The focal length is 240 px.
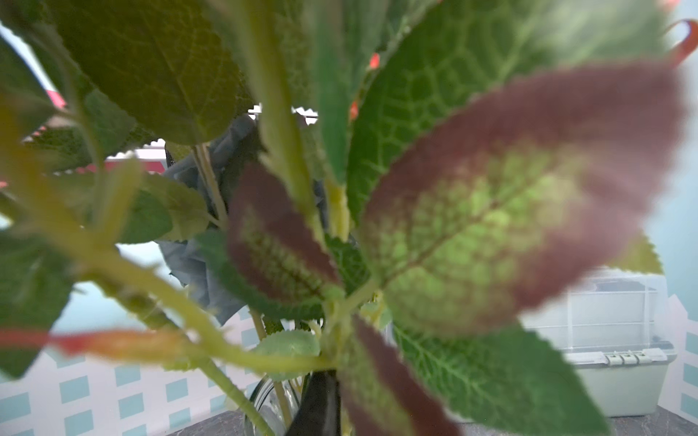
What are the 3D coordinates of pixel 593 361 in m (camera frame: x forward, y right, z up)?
(0.331, 0.328, -0.191)

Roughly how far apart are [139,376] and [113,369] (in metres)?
0.037

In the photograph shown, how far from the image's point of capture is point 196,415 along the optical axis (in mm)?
435

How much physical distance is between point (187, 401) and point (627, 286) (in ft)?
2.386

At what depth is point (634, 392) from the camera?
34.6 centimetres

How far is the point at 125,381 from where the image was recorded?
0.393m

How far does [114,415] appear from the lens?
38.7cm

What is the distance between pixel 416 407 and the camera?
0.198 ft

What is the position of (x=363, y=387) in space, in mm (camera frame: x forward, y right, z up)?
(66, 3, -45)

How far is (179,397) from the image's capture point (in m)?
0.425

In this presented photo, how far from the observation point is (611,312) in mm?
349

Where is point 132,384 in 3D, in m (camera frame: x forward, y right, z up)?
(0.397, -0.359, -0.265)

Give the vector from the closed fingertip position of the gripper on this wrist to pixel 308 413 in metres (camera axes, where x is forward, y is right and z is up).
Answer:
(-0.036, -0.011, 0.004)

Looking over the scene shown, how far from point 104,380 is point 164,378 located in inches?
3.03

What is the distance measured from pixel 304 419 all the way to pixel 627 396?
1.760 feet

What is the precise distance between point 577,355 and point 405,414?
0.437m

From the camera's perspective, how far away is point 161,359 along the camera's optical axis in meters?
0.085

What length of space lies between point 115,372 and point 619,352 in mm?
755

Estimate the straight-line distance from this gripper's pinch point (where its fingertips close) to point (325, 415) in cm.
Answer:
3.6

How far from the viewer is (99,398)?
1.244ft
